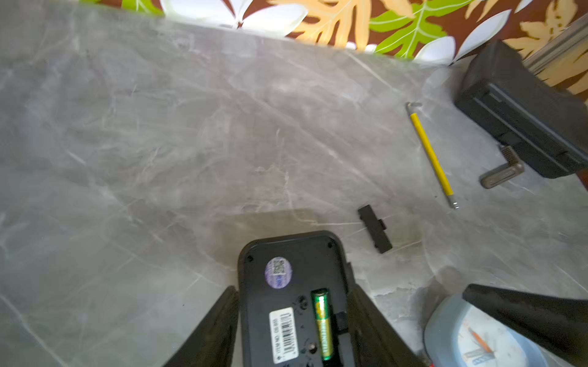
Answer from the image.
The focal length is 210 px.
The correct sideways move for the gripper to line up with the green battery is to the right.
The displacement taking the white label at column 282, row 328 to the green battery at column 319, row 294, expressed in the camera's left/right, up/down and forward/back, is 1.2 in right, 0.7 in up and 0.6 in forward.
